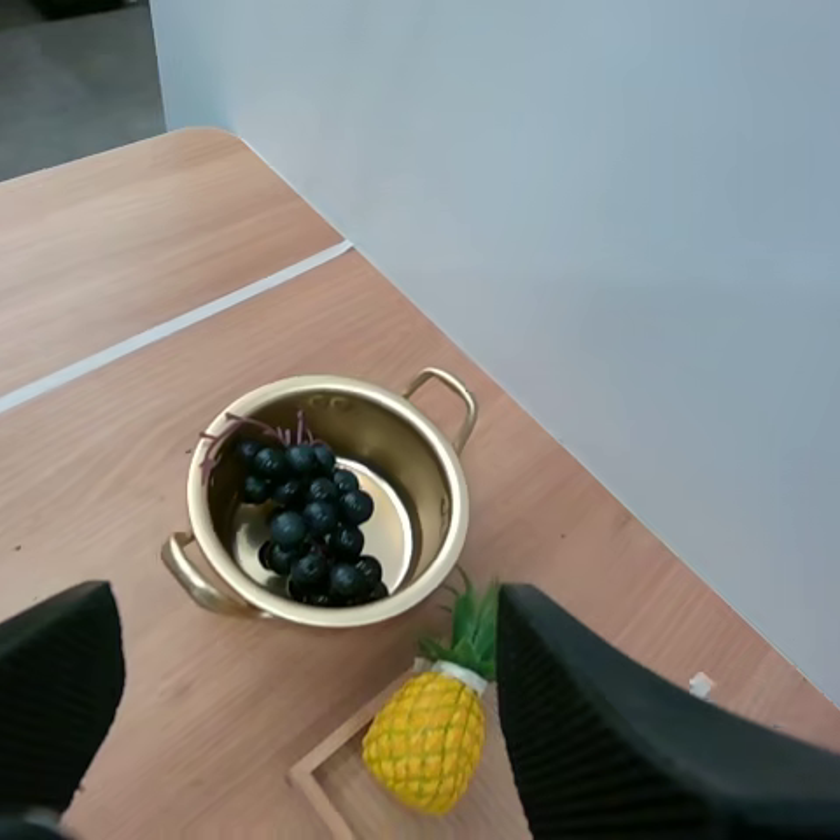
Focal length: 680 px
Q1. Say how far the wooden tray at (333, 777) is from the pot at (403, 459). Answer in a sentence.
A1. The wooden tray at (333, 777) and the pot at (403, 459) are 19.7 cm apart.

Q2. Which is nearer in depth, the wooden tray at (333, 777) or the pot at (403, 459)? Answer in a sentence.
A2. The nearer to the camera, of the wooden tray at (333, 777) and the pot at (403, 459), is the wooden tray.

Q3. check: width of the pot at (403, 459) < 30 cm? (yes/no)
A3. Yes.

